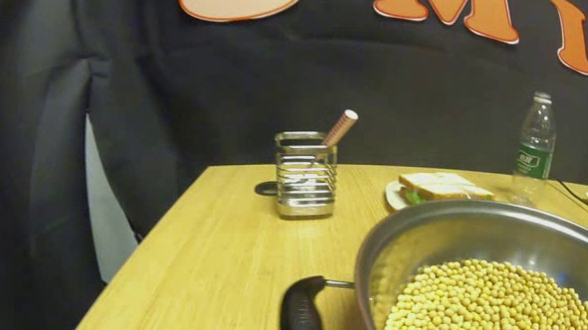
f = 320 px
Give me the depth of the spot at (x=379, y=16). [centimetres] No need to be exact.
Roughly 58 cm from the viewpoint.
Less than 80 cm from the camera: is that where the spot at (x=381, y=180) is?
yep
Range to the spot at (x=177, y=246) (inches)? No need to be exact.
Around 13 in.
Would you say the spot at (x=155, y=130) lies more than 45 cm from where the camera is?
yep
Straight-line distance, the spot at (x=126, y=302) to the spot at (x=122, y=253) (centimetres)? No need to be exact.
It comes to 66 cm.
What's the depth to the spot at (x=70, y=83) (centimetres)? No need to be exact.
About 57 cm from the camera.
